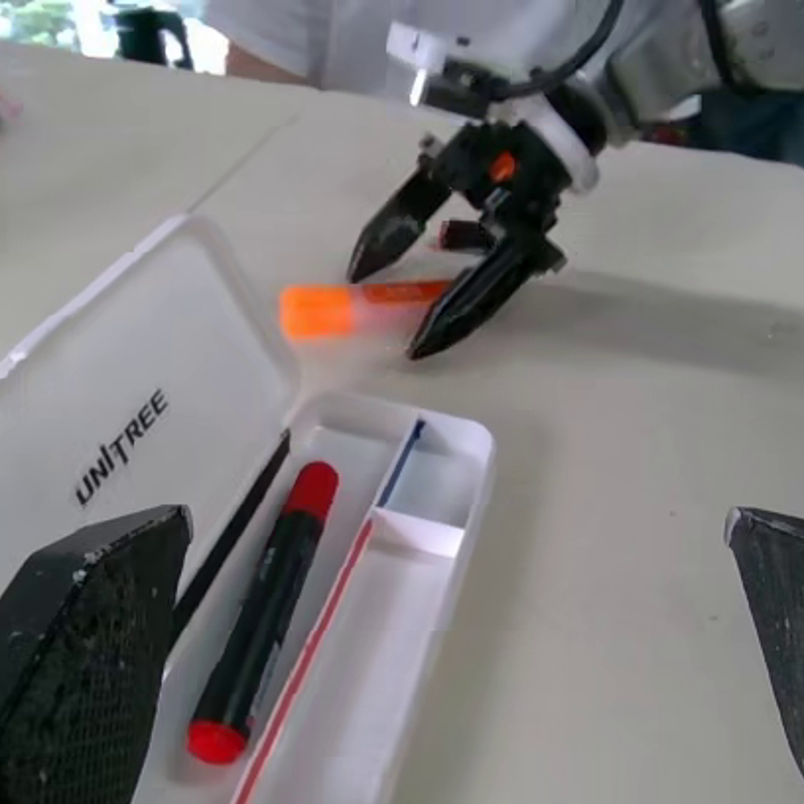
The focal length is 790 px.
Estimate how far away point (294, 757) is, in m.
0.239
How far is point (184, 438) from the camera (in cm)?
28.1
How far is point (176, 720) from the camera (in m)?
0.240
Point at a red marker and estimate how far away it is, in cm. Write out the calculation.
Location: (261, 611)
Endpoints: (243, 604), (289, 621)
Span in the image = √((289 - 243)² + (621 - 604)²) = 49 px
Real span ≈ 1.6 cm
Depth = focal length · real span / span in the image = 790 · 1.6 / 49 = 25.8 cm
